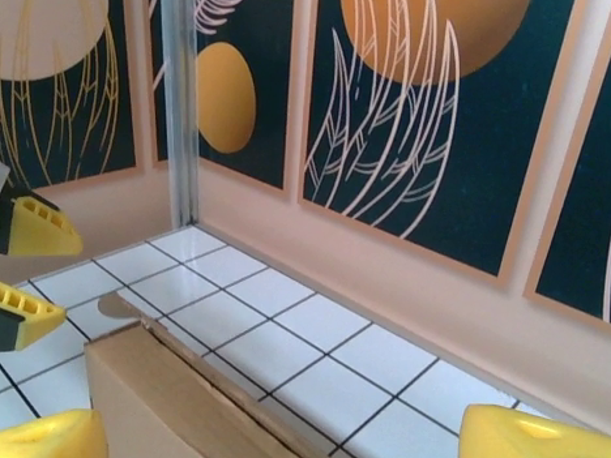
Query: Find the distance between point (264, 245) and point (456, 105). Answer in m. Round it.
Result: about 0.41 metres
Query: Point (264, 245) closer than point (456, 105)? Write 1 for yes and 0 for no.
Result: 0
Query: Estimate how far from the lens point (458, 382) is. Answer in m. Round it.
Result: about 0.61 metres
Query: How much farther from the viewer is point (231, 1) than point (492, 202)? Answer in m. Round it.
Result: about 0.19 metres
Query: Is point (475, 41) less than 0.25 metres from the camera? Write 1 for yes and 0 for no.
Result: 0
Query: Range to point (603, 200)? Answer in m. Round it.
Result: about 0.52 metres
